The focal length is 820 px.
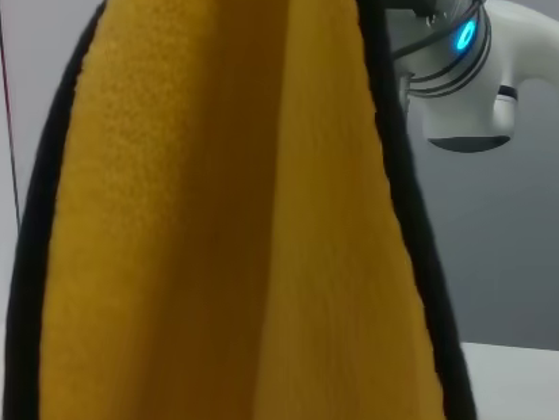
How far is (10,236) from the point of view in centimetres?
80.8

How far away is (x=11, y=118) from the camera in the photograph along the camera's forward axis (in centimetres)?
78.2

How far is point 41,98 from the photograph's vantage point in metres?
0.774

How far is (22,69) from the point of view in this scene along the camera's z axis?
76.5 centimetres

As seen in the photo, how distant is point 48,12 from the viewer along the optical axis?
746 mm
